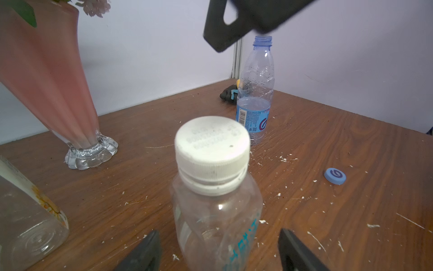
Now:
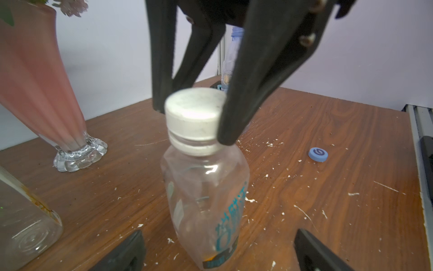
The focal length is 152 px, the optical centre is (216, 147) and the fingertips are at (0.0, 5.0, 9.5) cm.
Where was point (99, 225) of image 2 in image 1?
[105, 231]
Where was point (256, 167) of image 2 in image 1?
[268, 184]
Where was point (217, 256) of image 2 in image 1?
out of view
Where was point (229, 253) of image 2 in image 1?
out of view
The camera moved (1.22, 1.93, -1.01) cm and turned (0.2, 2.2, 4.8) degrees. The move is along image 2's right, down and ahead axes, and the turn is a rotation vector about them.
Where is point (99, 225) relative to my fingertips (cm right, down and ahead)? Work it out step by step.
Match in image 1: (105, 231)
Lens distortion: small
With the camera's turn undone = (105, 231) rotated by (-0.2, -2.2, -4.8) degrees = (103, 244)
Disparity in y = 244 - 225 = 19 px
Pixels from centre = 244 - 147 = 97 px
Depth = (focal length × move down - pixels from centre × move ahead) / disparity = (152 × 1.93 - 97 × (-1.01)) / 19 = (293.36 - (-97.97)) / 19 = 391.33 / 19 = 20.6 cm
Right of the camera ≈ -16.0 cm
Down from the camera ≈ 9.8 cm
Offset = (right, down, depth) - fingertips = (-16.0, 9.8, 20.6) - (0.0, 5.0, 9.5) = (-16.0, 4.8, 11.1) cm
Between the fingers? no
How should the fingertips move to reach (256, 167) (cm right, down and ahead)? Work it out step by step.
Match in image 1: (268, 184)
Lens distortion: small, but non-square pixels can throw off triangulation
Depth ≈ 28.2 cm
Right of the camera ≈ 7.3 cm
Down from the camera ≈ 3.6 cm
Offset = (right, down, depth) - fingertips = (7.3, 3.6, 28.2) - (0.0, 5.0, 9.5) = (7.3, -1.4, 18.7) cm
Between the fingers? no
